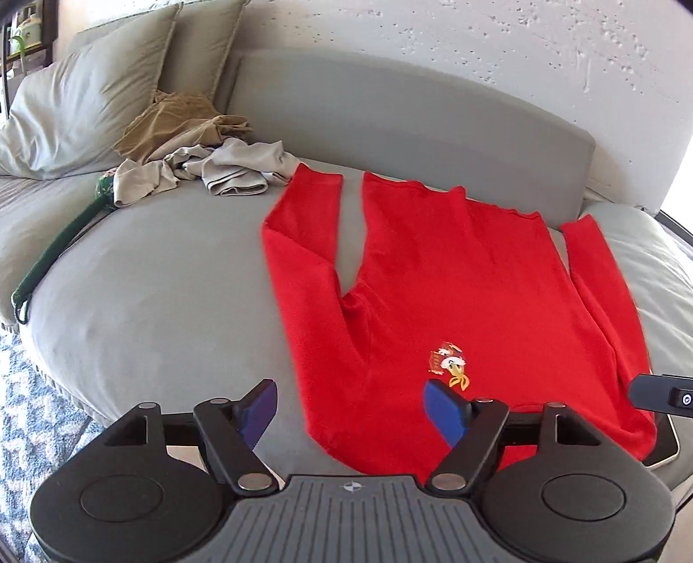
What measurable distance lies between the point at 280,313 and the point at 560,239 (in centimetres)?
58.5

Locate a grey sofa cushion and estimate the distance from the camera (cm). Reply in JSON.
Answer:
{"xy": [150, 283], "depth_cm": 31.5}

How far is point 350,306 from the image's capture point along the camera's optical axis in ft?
1.02

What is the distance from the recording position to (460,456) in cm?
6.5

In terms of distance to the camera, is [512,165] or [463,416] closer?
[463,416]

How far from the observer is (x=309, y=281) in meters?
0.33

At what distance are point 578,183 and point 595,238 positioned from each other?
14.5cm

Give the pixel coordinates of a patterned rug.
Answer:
[21, 394]

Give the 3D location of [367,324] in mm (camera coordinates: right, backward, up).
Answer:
(19, -300, -40)

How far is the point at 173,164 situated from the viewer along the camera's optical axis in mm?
538

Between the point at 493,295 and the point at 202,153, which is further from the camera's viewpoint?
the point at 202,153

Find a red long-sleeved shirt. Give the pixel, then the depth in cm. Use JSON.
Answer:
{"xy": [444, 283], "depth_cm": 40.3}

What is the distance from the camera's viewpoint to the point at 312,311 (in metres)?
0.29

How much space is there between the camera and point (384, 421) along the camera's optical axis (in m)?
0.23

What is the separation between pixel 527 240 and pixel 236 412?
0.57 meters

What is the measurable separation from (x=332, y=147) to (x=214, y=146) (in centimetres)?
25.5

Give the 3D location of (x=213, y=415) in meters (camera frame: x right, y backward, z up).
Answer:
(-0.038, -0.083, -0.038)

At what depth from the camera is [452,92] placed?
59.4 centimetres

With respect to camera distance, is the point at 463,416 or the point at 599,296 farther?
the point at 599,296

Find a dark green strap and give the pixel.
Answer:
[57,251]

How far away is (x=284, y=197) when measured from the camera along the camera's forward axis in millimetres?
499
